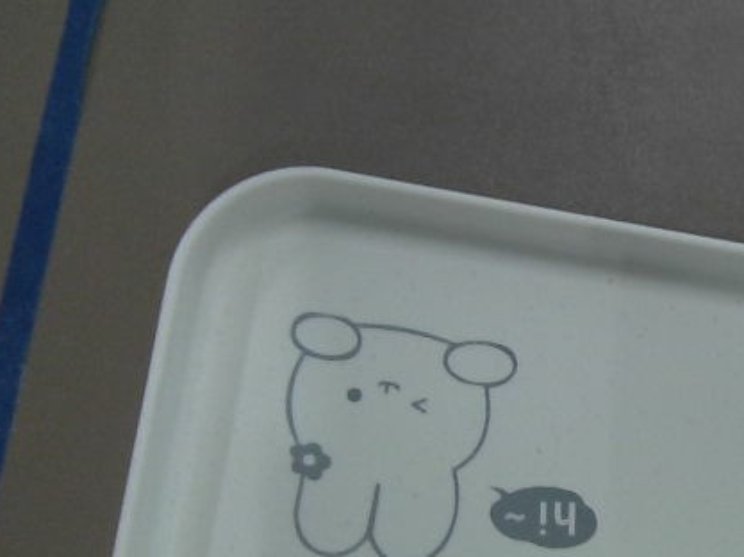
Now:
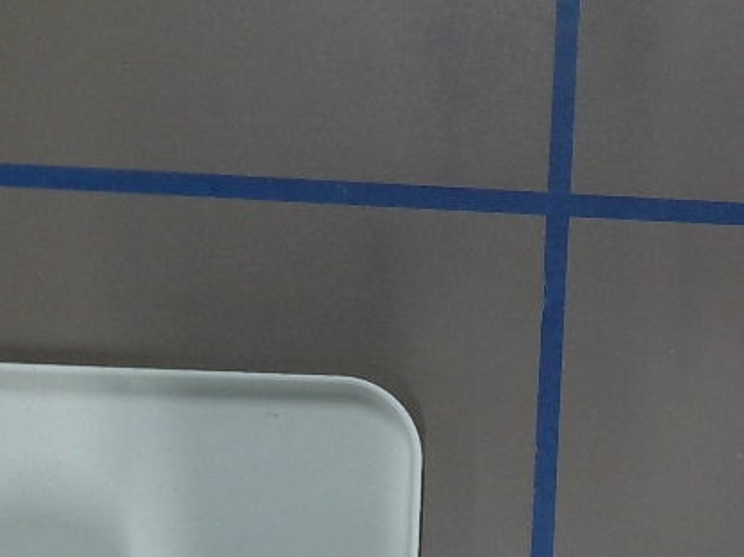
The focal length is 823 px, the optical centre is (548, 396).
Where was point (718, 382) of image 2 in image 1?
out of view
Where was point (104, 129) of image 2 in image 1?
out of view
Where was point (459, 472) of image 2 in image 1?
out of view
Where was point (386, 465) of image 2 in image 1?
out of view
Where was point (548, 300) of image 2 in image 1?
out of view
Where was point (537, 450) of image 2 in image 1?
out of view
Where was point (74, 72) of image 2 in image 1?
out of view
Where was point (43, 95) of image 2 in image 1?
out of view
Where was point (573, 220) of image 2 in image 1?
out of view
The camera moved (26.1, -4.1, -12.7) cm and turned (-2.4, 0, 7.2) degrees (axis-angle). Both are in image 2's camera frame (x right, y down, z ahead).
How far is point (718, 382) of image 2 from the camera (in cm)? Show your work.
In image 1: out of view, so can't triangulate
Estimated depth ≈ 36.7 cm
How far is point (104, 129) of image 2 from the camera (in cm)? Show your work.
In image 1: out of view, so can't triangulate
Estimated depth ≈ 35.2 cm
